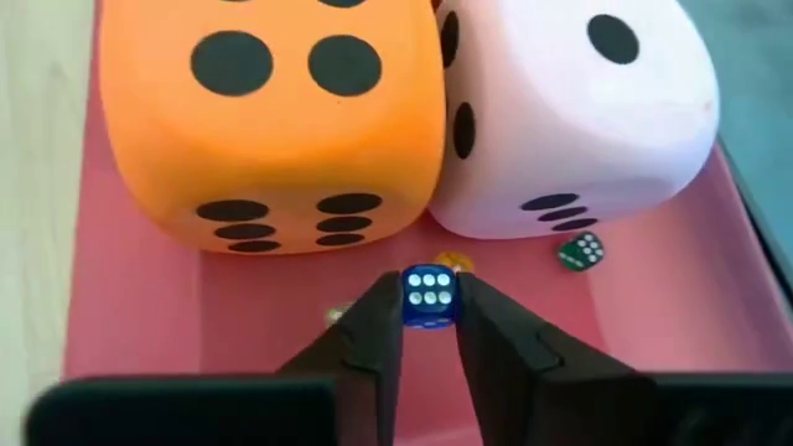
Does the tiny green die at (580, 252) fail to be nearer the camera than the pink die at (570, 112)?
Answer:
Yes
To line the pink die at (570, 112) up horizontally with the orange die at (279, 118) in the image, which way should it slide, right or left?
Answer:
Left
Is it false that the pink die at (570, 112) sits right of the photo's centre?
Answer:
No
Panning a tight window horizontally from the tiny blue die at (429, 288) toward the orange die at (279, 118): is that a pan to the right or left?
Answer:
Left
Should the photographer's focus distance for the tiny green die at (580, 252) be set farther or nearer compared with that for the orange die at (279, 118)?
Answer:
Farther
